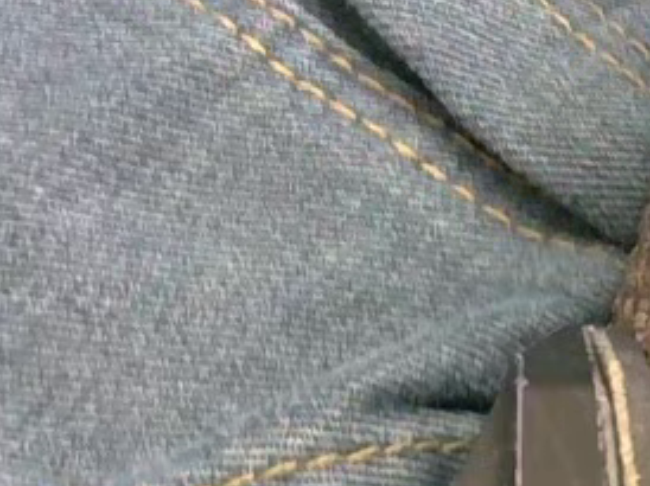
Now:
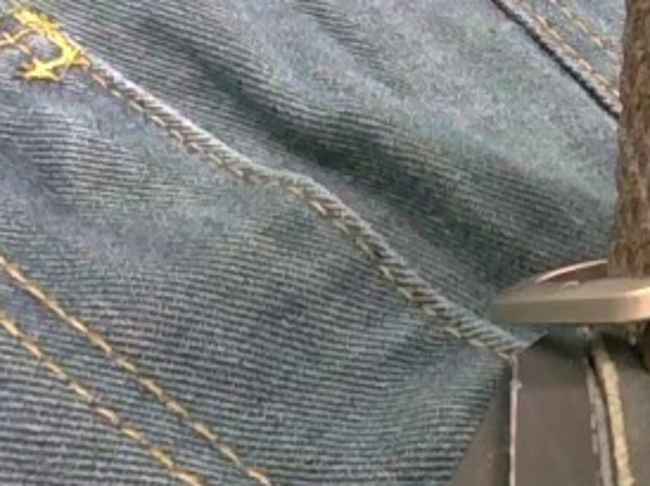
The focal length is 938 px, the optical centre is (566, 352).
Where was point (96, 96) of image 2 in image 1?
out of view
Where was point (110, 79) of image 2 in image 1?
out of view
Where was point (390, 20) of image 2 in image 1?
out of view
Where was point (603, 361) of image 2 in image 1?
on the gripper
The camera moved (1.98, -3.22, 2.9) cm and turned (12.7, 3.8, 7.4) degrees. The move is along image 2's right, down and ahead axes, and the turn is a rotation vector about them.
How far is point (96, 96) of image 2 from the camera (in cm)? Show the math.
Match in image 1: out of view, so can't triangulate
Estimated depth ≈ 13.4 cm
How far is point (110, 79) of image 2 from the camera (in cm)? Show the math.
Match in image 1: out of view, so can't triangulate
Estimated depth ≈ 13.6 cm
